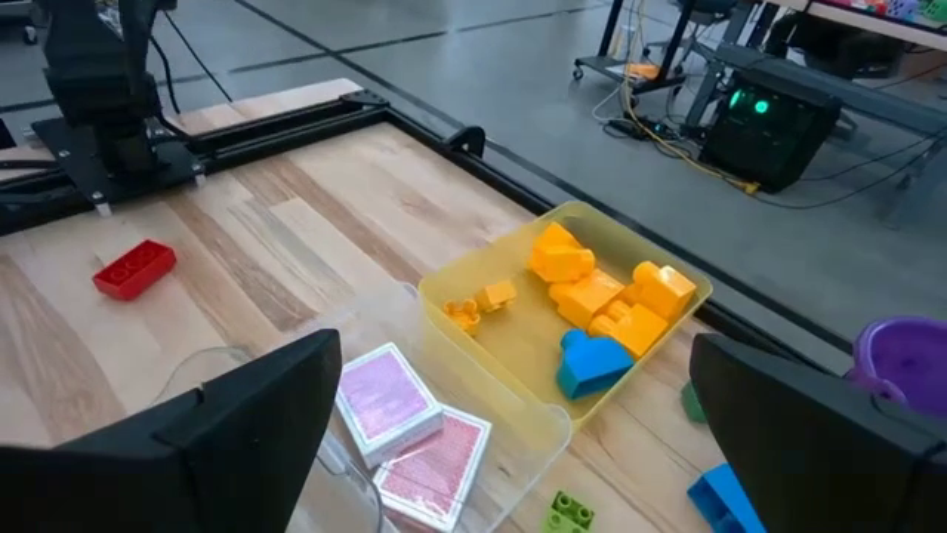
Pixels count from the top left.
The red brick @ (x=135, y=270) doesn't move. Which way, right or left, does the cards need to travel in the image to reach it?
Left
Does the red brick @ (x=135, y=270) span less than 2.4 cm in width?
No
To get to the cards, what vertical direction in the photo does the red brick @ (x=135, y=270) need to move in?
Down
